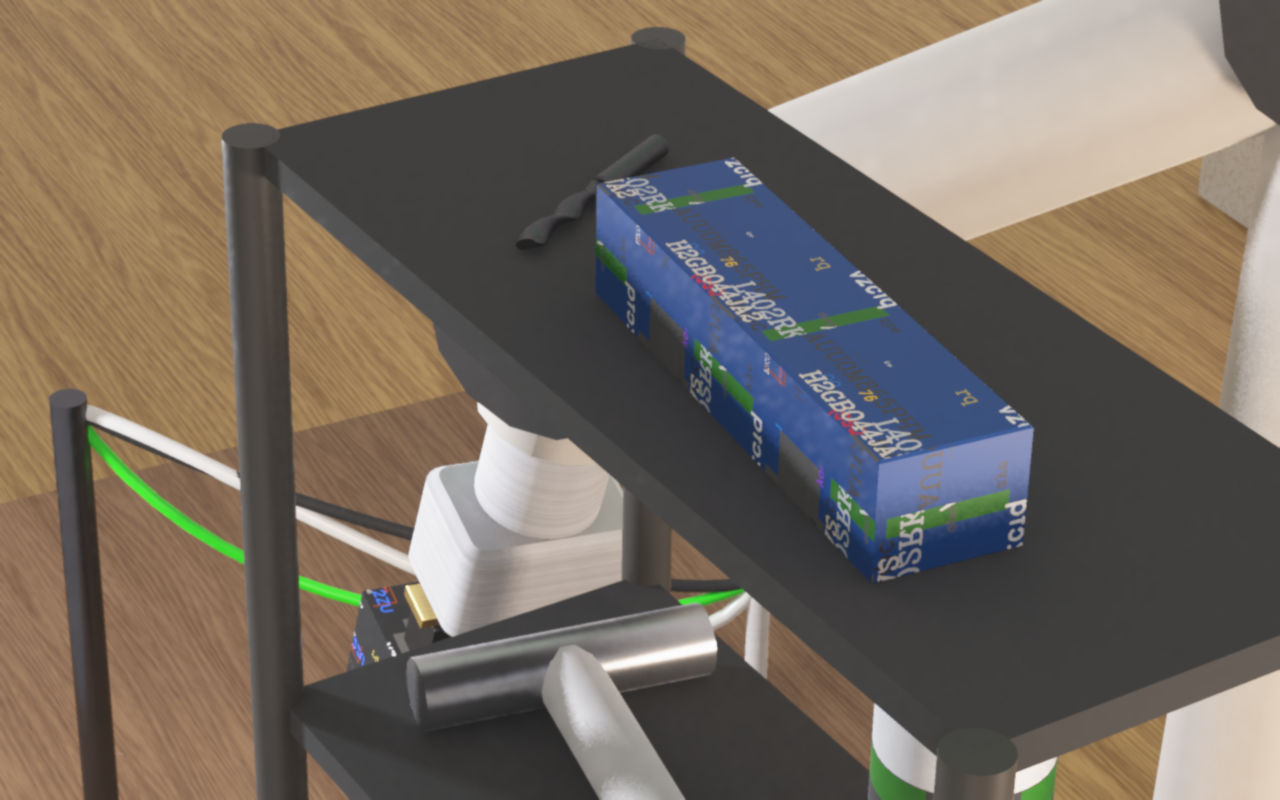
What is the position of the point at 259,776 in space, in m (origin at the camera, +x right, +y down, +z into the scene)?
(-0.140, 0.139, 1.177)

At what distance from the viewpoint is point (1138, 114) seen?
1.114 meters

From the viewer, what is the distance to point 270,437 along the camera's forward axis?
1100 millimetres

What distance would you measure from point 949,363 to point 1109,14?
0.303 meters

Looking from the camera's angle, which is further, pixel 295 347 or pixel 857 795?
pixel 295 347

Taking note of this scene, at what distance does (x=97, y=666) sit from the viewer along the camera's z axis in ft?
5.552

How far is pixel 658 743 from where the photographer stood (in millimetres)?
1144

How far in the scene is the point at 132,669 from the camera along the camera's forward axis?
6.475ft

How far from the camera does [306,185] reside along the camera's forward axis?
1.023m

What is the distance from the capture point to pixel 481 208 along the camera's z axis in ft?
3.312

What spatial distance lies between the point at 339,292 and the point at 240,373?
300.6cm

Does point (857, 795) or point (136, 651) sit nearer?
point (857, 795)

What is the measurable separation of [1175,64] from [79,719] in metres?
0.830

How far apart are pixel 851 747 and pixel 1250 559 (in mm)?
1089

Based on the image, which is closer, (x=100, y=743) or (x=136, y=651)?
(x=100, y=743)

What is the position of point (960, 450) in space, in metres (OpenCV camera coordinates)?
(0.082, 0.013, 0.818)

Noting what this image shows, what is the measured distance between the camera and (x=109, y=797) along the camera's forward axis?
1736mm
